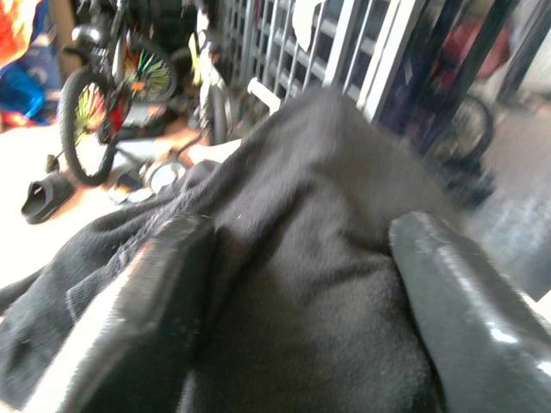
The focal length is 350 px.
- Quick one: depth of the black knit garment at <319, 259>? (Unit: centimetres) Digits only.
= 9.2
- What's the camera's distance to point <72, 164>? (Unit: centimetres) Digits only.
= 110.9
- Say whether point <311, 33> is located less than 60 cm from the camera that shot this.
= no
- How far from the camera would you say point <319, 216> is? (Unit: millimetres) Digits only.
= 99
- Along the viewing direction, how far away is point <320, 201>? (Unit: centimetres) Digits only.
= 10.0
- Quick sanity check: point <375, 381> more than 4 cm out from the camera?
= yes
